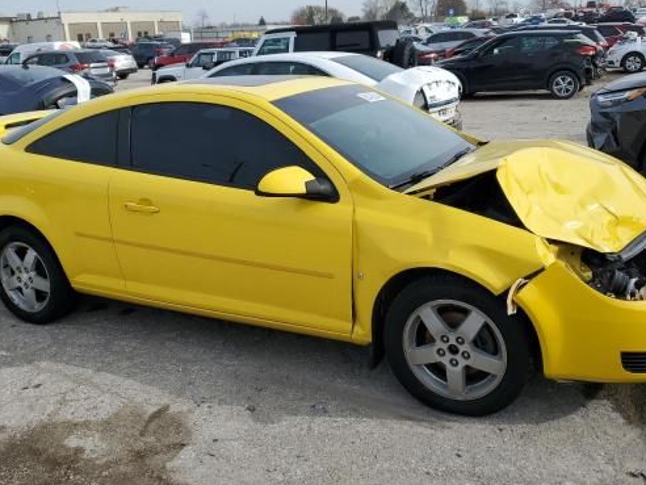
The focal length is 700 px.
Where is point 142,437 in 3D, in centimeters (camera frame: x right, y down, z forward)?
(-84, 90, 331)

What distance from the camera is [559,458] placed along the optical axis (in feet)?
9.67

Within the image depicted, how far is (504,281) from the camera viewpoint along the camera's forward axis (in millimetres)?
2958

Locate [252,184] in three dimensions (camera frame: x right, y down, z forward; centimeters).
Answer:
(-36, -30, 361)

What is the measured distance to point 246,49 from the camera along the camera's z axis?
888 inches

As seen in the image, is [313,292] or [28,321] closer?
[313,292]

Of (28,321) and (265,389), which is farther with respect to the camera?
(28,321)

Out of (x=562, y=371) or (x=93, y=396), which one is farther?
(x=93, y=396)

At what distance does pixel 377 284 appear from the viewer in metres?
3.29

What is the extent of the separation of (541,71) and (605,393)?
13.7 meters

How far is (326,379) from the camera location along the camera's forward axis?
3718 millimetres

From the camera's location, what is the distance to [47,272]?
14.6 feet

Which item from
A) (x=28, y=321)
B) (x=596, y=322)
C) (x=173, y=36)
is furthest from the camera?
(x=173, y=36)

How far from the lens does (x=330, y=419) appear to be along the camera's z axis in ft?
11.0

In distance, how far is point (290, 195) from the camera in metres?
3.28

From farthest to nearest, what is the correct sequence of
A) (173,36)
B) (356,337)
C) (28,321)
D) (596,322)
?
(173,36) > (28,321) > (356,337) > (596,322)

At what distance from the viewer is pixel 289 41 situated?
14078mm

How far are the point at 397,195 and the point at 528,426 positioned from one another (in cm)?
119

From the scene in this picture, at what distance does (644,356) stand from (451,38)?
25748 mm

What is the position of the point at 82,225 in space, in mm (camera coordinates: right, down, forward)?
(-1425, -102, 4166)

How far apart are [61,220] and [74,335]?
745mm

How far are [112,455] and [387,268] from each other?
58.7 inches

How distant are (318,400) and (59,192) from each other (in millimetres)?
2018
